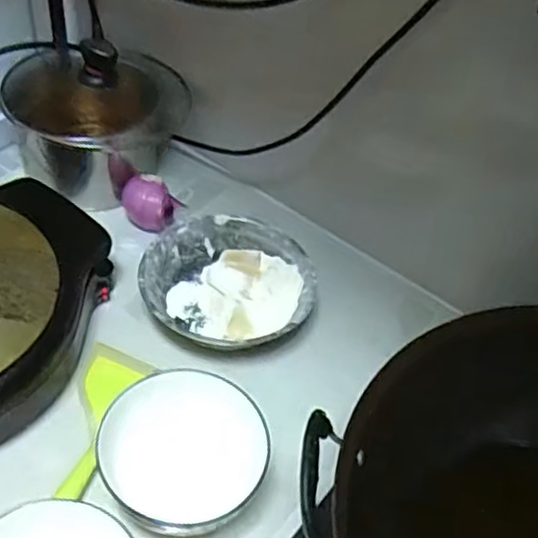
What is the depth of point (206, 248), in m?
0.688
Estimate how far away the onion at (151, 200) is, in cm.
78.5
